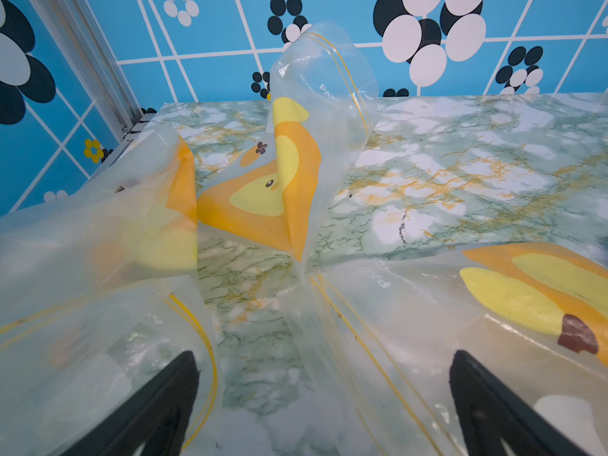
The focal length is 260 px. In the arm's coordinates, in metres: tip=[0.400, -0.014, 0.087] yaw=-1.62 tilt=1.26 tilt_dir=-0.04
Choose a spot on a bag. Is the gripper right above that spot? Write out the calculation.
Bag: at (268, 198)
Going straight down, the gripper lands at: (320, 417)
Offset right in the picture ≈ -0.036 m
Offset up in the picture ≈ 0.111 m
Picture right, in the arm's axes = (cos(yaw), sin(yaw)) = (cos(-1.62), sin(-1.62)) = (-0.049, -0.999)
Picture up, in the arm's axes = (-sin(yaw), cos(yaw)) = (0.999, -0.049)
Move = offset right × picture right + offset up × picture up = -0.036 × (-0.049, -0.999) + 0.111 × (0.999, -0.049) = (0.113, 0.031) m
New position = tip + move = (0.400, -0.014) + (0.113, 0.031) = (0.513, 0.017) m
Distance to move = √(0.113² + 0.031²) = 0.117 m
Lined up (within 0.02 m)? 0.117 ≥ 0.02, so no
